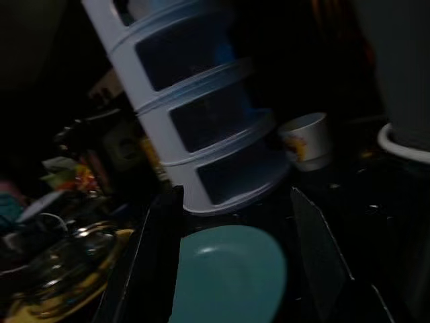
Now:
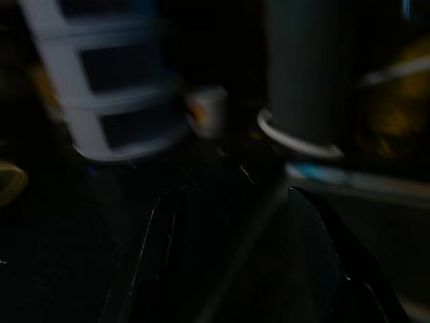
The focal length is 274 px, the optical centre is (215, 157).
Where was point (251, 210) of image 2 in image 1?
[397, 259]
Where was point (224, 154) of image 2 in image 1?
[337, 186]
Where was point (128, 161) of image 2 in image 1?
[230, 209]
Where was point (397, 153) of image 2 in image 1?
out of view
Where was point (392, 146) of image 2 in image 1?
out of view
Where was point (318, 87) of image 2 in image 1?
out of view
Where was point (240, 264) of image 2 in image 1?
out of view
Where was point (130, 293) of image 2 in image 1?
on the gripper
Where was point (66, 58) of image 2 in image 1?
[159, 120]
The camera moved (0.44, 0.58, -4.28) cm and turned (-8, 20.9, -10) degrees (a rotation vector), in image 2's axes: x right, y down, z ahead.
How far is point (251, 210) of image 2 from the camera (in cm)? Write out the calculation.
Same point in image 1: (397, 259)
Lens distortion: small
Corrected for the turn = (397, 259) rotated by (8, -20.9, 10) degrees = (260, 223)
Shift in y = 223 - 210 = 13 px
Pixels from centre = 223 - 157 = 66 px
Depth = (focal length * move down - pixels from centre * move ahead) / shift = (274 * 0.58 - 66 * (-4.28)) / 13 = (158.92 - (-282.48)) / 13 = 441.4 / 13 = 34.0 cm
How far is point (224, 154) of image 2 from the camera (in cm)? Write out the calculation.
Same point in image 1: (337, 186)
Lens distortion: small
Corrected for the turn = (337, 186) rotated by (8, -20.9, 10) degrees = (227, 157)
Shift in x = 227 - 224 = 3 px, too small to triangulate
Depth by eye: about 45.9 cm
